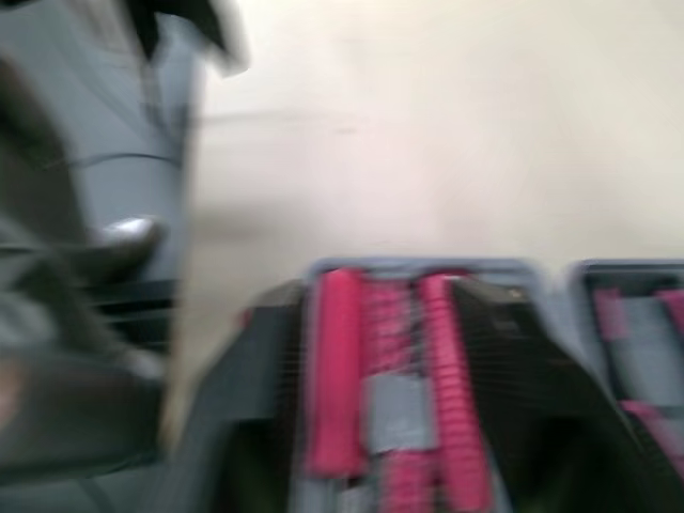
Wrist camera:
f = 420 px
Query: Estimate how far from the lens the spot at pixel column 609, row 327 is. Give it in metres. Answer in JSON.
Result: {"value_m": 0.196}
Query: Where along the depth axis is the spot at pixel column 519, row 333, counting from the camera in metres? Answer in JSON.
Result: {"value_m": 0.069}
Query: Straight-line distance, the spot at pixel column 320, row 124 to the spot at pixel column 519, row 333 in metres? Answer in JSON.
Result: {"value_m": 0.255}
